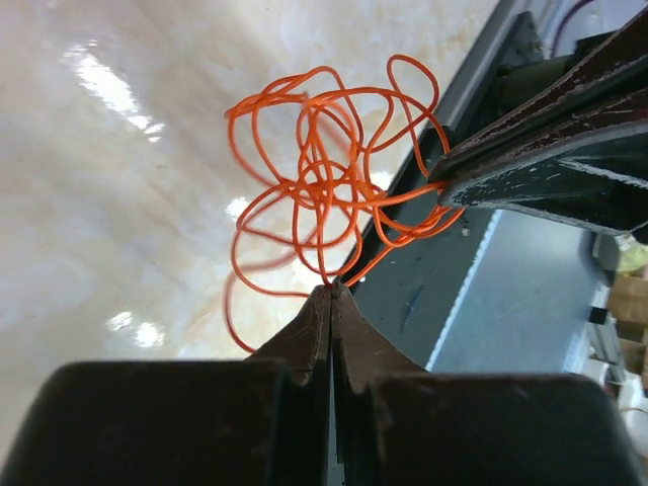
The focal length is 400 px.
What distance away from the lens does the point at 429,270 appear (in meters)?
0.326

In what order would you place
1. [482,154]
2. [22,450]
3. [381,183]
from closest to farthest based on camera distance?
[22,450] → [482,154] → [381,183]

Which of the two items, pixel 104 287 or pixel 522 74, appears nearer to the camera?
pixel 104 287

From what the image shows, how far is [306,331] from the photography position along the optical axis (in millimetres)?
97

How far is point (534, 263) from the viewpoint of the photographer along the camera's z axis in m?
0.476

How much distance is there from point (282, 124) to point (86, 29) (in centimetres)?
9.8

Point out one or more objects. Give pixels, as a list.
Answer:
- cable (329,182)

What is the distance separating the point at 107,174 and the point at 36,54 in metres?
0.048

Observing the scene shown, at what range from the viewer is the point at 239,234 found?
208 mm

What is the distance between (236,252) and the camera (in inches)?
8.18

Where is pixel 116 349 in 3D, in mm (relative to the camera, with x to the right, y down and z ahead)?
(-93, 47, 173)

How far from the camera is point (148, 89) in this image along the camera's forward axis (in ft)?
0.557

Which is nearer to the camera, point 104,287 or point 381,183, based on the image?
point 104,287

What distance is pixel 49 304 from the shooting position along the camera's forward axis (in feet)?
0.505

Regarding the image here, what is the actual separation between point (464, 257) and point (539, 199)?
0.747 ft

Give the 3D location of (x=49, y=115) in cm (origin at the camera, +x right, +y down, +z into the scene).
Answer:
(-10.6, -4.8, 14.7)

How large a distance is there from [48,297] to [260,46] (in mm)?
153

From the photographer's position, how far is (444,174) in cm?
12.5
